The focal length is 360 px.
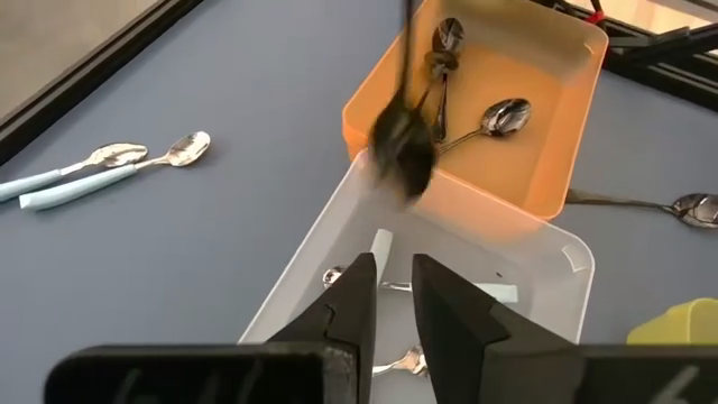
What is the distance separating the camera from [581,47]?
1.281 feet

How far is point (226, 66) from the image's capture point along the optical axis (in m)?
0.396

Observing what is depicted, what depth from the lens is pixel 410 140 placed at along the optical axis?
0.232 meters

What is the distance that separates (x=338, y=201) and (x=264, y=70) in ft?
0.677

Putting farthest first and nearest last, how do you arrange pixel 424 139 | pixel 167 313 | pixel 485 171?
pixel 485 171 > pixel 167 313 > pixel 424 139

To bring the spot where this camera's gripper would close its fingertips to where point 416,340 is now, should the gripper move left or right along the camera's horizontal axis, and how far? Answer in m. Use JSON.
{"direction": "right", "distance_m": 0.032}

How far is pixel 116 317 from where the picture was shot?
0.892 ft

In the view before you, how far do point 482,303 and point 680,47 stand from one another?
494 millimetres

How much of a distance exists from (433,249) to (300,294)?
11.9cm

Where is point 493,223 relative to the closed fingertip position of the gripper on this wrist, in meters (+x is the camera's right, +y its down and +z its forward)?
(0.095, -0.005, 0.182)

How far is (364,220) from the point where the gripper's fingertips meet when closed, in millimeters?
214

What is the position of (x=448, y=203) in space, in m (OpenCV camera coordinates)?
(0.071, -0.002, 0.299)

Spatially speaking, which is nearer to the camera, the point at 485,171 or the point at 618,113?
the point at 485,171

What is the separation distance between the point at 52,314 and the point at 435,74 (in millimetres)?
414

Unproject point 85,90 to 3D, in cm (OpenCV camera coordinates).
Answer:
(-27.7, -11.6, 36.0)

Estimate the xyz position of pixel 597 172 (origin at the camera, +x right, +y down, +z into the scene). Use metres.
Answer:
(0.240, -0.034, 0.368)

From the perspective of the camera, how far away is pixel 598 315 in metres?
0.300

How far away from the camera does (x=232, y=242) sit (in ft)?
1.003

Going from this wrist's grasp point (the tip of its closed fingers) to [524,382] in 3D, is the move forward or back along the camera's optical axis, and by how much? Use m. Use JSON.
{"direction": "back", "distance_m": 0.062}

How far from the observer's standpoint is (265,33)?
0.425 meters

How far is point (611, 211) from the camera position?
34.8 cm

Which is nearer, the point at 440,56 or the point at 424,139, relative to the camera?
the point at 424,139

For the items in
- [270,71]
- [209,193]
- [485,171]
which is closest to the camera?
[209,193]

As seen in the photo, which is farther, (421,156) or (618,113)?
(618,113)

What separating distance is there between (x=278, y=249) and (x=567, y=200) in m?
0.275

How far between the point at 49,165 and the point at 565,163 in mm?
451

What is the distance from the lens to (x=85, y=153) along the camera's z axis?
0.332 meters
